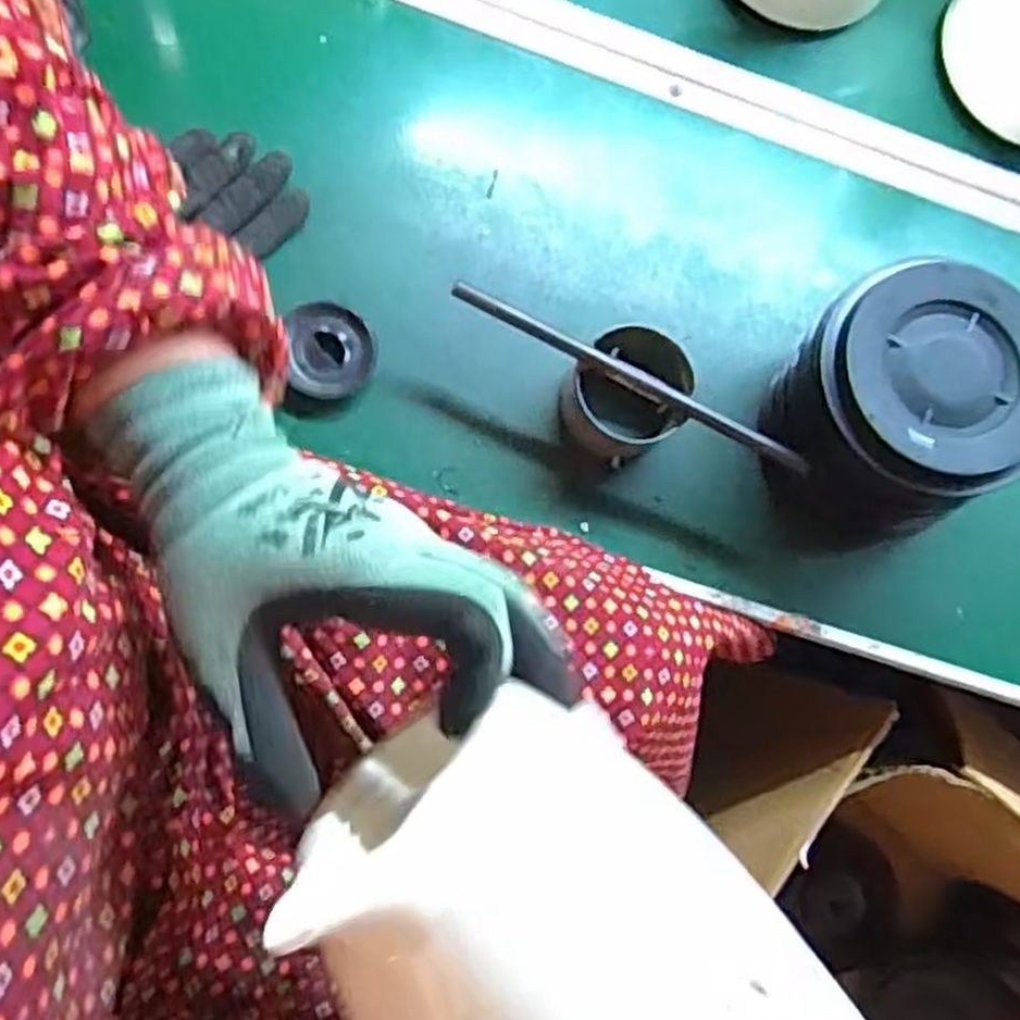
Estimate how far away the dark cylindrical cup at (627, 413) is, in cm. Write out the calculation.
Endpoints: (673, 340), (579, 452)
Actual span: about 9.3 cm
Span in pixels = sqrt((673 - 579)^2 + (452 - 340)^2) = 146 px
Focal length: about 870 px
Distance from the camera = focal length * actual span / span in pixels = 870 * 9.3 / 146 = 55.4 cm
